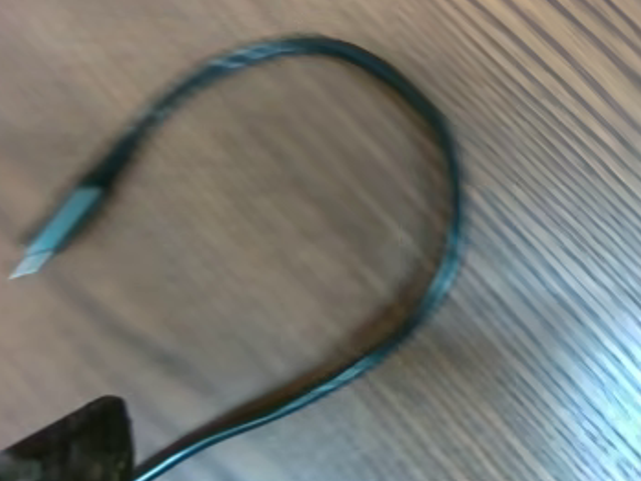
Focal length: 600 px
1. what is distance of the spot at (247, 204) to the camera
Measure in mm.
~173mm
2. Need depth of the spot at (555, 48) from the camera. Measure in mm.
~160mm
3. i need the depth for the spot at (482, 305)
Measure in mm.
~158mm
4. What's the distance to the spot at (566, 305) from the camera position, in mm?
~154mm
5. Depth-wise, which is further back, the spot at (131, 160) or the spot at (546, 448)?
The spot at (131, 160)
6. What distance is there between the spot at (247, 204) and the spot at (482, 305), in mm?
~71mm
